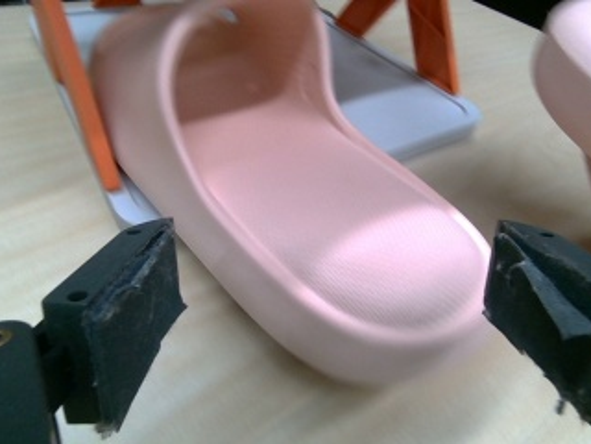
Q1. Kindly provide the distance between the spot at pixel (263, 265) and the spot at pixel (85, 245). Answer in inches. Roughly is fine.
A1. 4 inches

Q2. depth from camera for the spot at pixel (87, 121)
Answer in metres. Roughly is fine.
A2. 0.17 metres

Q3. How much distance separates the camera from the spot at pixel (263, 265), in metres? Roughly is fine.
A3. 0.13 metres

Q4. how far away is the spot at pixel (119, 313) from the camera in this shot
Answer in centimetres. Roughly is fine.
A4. 7 centimetres

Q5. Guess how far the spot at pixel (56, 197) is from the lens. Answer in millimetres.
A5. 194 millimetres

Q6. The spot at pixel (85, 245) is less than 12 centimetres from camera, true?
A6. no

